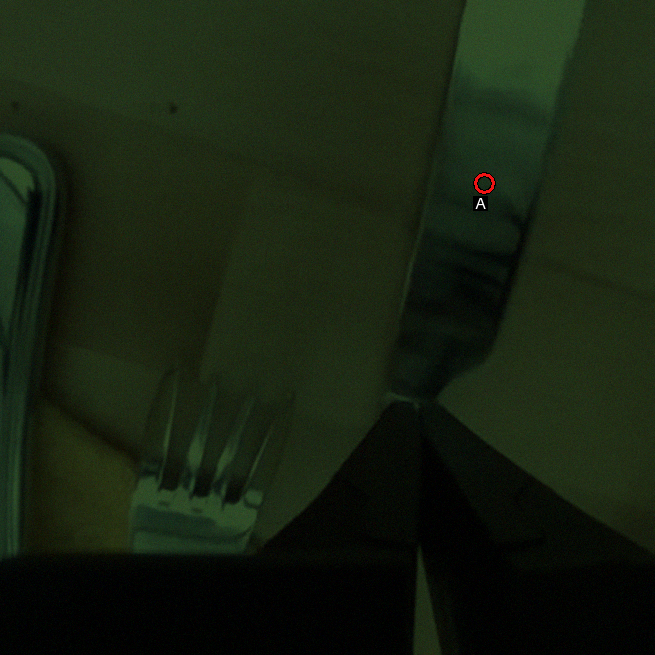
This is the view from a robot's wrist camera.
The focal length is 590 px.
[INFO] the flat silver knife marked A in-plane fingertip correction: Right by 1 cm, up by 4 cm.
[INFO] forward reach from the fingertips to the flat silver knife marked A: 2 cm.
